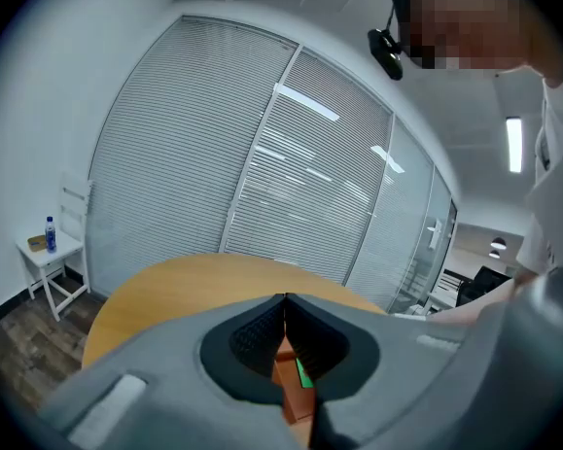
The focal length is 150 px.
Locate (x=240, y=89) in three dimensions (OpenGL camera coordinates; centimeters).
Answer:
(-28.1, 89.2, -74.6)

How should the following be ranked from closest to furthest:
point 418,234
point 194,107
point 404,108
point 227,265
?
point 227,265, point 194,107, point 404,108, point 418,234

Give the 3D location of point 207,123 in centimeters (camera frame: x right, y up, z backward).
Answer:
(-46.2, 62.0, -74.8)

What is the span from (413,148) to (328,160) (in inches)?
53.10

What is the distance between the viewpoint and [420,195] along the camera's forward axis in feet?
4.633

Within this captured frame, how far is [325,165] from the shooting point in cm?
99.4

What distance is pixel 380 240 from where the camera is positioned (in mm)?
1299

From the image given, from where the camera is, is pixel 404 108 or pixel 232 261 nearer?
pixel 232 261

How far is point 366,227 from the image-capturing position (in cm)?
120.9

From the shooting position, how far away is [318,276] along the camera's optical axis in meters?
0.868

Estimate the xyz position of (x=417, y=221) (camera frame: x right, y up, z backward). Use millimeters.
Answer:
(1758, 44, -1471)

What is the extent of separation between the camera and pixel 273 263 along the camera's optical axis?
872 millimetres

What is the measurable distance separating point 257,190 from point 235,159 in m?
0.230

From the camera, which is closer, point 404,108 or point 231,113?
point 231,113

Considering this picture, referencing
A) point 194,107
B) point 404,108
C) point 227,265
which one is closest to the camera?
point 227,265

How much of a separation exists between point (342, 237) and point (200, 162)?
1.164 meters

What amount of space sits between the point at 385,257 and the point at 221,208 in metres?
1.653

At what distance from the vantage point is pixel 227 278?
53.8 cm

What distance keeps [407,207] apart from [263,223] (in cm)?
163.8

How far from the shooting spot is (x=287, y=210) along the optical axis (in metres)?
0.981

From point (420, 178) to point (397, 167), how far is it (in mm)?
581

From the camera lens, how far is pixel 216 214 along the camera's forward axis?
86.9 cm
